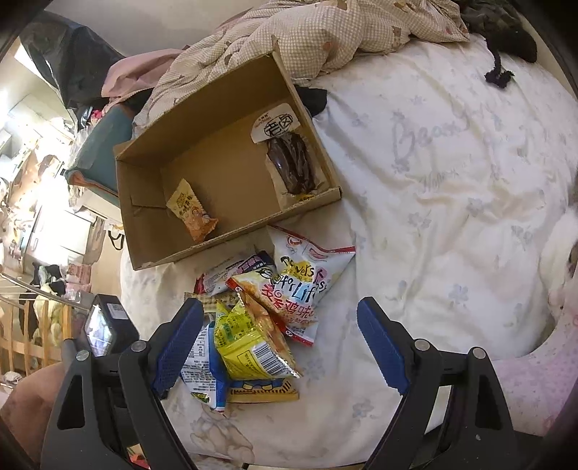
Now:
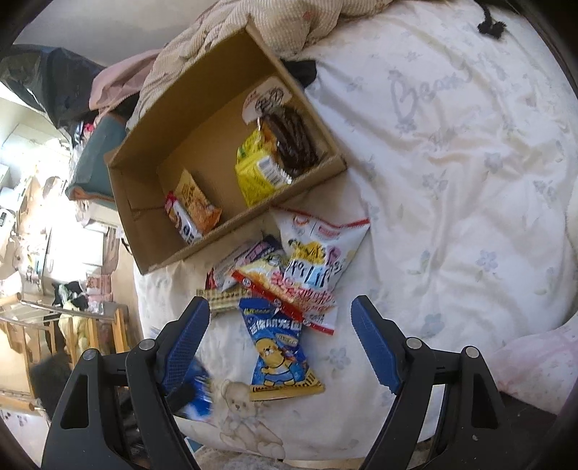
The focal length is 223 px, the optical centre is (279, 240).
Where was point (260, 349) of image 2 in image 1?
hidden
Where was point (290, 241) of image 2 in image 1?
[282, 258]
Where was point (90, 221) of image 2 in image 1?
[82, 208]
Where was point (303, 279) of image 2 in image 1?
[291, 293]
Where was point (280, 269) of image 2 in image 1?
[271, 282]
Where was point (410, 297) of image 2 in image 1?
hidden
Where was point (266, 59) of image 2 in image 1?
[284, 86]
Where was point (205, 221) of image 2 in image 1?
[201, 229]
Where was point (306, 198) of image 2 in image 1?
[300, 221]
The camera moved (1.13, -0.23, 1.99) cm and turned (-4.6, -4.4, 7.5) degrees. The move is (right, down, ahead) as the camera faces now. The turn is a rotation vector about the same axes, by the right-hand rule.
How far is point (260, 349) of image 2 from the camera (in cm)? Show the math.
Match in image 1: hidden, so can't triangulate
Depth ≈ 20.3 cm
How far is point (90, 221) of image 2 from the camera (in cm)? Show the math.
Match in image 1: (82, 208)
Lens distortion: too large to triangulate
Depth ≈ 78.4 cm
